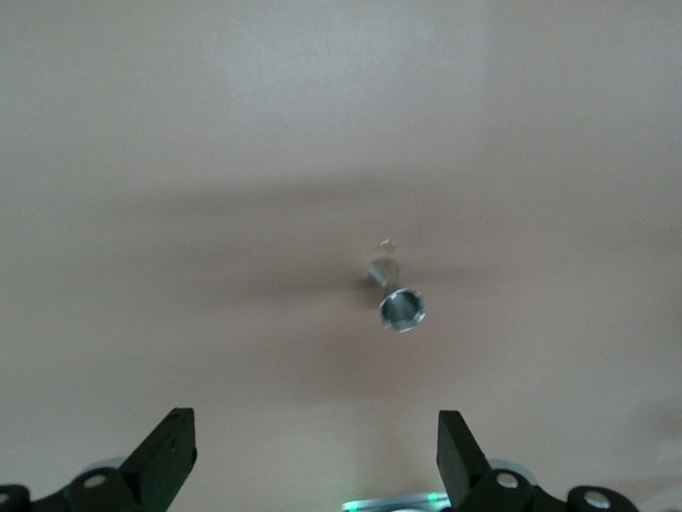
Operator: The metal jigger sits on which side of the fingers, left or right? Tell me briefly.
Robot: Going by the photo, right.
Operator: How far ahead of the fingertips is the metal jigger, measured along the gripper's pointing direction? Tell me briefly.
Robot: Around 27.9 cm forward.
